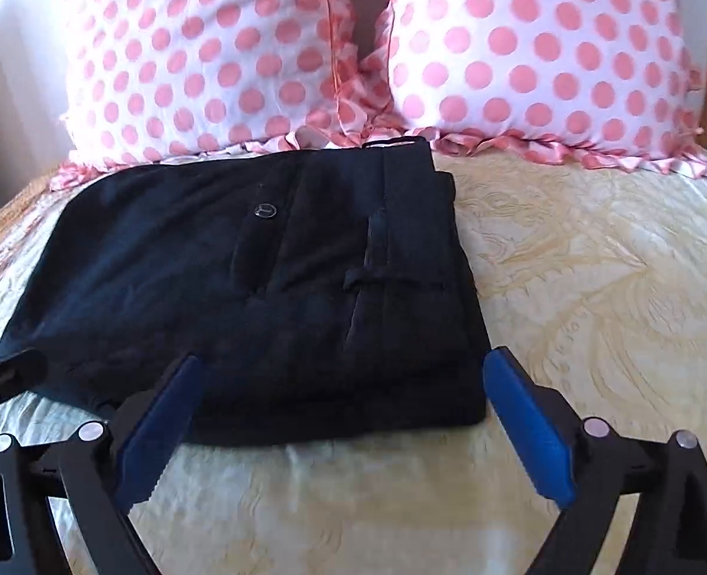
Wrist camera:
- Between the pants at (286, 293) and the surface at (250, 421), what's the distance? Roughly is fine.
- From the pants at (286, 293) to the surface at (250, 421) it is 6 centimetres.
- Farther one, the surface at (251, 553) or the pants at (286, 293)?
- Of the surface at (251, 553) and the pants at (286, 293), the more remote from the camera is the pants at (286, 293).
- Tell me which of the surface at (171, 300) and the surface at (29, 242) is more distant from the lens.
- Comparing how far the surface at (171, 300) and the surface at (29, 242) are from the camera, the farther is the surface at (29, 242).
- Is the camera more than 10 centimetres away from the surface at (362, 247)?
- yes
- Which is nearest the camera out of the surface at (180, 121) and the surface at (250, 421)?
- Between the surface at (250, 421) and the surface at (180, 121), the nearer to the camera turns out to be the surface at (250, 421).
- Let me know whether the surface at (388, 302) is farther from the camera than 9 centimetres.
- yes
